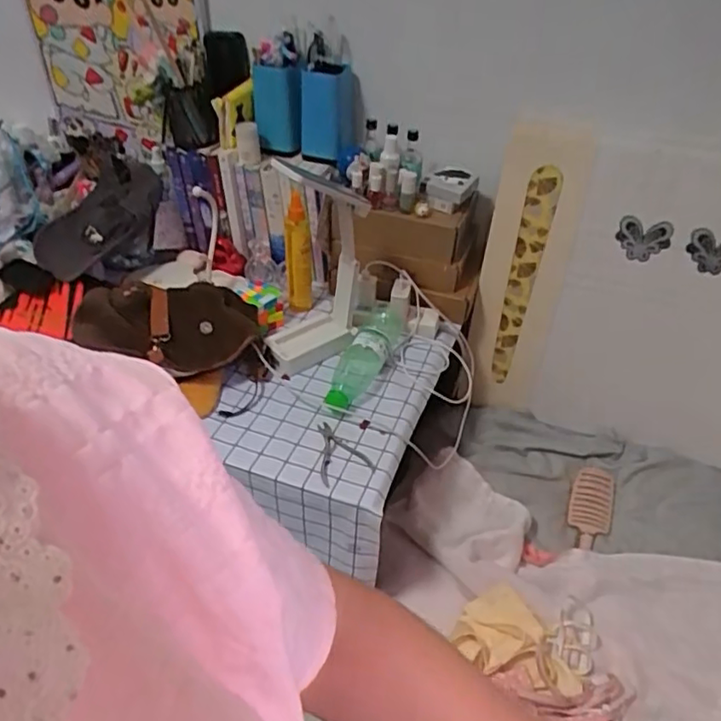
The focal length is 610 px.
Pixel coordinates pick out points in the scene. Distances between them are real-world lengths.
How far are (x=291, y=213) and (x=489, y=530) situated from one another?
1.975 ft

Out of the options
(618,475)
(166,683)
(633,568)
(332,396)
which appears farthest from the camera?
(618,475)

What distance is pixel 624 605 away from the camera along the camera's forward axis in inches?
37.82

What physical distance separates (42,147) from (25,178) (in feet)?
0.284

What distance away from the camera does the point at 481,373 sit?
3.855ft

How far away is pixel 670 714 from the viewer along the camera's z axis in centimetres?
82.3

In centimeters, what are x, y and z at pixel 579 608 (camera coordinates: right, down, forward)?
(33.1, 37.7, 93.2)

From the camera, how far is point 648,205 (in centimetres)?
95.2

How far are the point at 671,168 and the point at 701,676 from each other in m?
0.745

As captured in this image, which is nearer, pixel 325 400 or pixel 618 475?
pixel 325 400

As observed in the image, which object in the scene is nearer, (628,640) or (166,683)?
(166,683)

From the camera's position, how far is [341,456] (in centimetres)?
84.3

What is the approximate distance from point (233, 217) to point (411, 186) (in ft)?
1.069

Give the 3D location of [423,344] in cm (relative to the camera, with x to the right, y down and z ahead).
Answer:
(10.4, -2.6, 102.1)

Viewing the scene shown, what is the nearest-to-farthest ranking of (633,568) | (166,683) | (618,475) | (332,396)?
(166,683) → (332,396) → (633,568) → (618,475)

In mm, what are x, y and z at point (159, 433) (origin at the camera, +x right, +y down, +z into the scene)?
(-78, 28, 239)

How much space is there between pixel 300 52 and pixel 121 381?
3.080 feet

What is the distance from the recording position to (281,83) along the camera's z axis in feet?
3.386

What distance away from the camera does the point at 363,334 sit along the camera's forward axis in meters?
0.957

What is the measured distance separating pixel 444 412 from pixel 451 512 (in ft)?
0.628

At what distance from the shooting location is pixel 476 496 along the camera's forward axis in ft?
3.387

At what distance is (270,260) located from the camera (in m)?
1.108

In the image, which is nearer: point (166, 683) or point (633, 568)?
point (166, 683)
